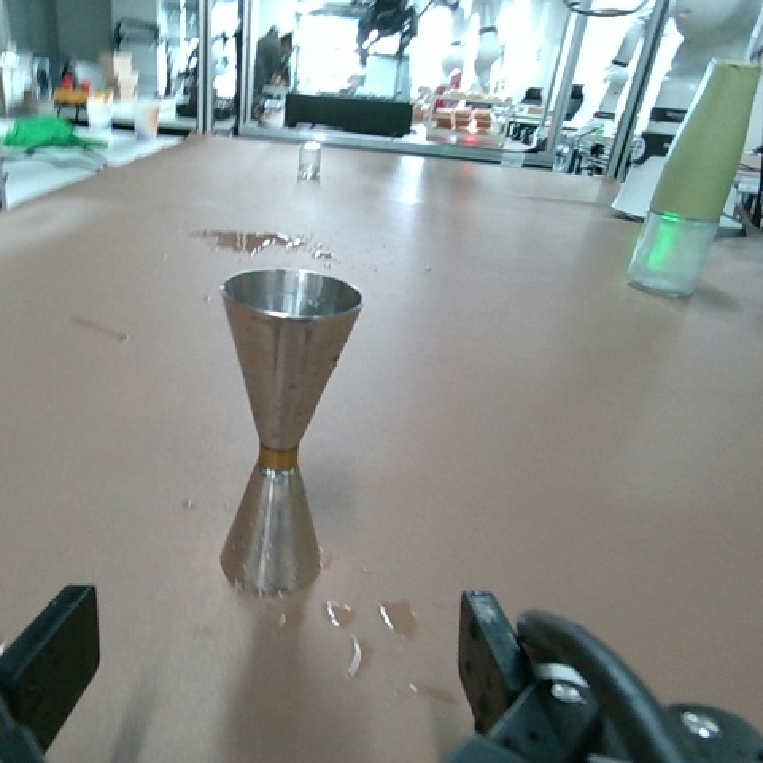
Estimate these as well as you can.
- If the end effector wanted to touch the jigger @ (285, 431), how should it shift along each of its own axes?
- 0.1 cm to the left / 4.2 cm up / 5.9 cm forward
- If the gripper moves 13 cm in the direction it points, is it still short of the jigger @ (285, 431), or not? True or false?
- false
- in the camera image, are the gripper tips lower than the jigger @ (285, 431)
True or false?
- true
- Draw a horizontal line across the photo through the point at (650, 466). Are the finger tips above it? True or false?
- false
